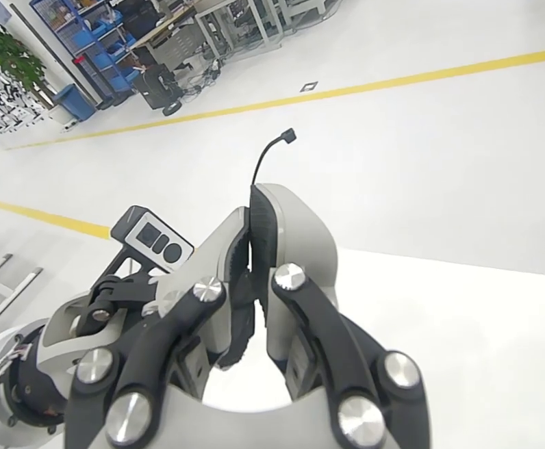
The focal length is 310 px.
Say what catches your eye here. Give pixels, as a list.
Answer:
- thin black zip tie (289, 136)

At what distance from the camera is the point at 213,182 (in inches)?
81.86

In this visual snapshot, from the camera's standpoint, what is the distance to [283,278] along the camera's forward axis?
0.295 ft

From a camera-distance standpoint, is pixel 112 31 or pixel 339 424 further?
pixel 112 31

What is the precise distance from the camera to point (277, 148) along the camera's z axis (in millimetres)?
2038

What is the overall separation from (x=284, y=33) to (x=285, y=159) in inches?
94.13

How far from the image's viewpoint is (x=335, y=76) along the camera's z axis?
2347 mm

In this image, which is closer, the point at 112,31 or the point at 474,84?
the point at 474,84

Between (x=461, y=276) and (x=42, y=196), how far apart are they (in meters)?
4.05

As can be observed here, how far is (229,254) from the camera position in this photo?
0.10 metres

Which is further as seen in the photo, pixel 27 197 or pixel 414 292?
pixel 27 197

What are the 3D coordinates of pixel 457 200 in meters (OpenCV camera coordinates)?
(0.730, -0.105, 1.276)

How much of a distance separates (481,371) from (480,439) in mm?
62

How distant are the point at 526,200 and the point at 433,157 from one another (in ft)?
1.33

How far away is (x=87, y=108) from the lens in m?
4.69

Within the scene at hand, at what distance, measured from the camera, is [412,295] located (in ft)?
1.41

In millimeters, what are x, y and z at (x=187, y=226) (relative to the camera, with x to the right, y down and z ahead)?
(-535, 3, 1875)

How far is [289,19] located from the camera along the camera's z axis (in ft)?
10.96
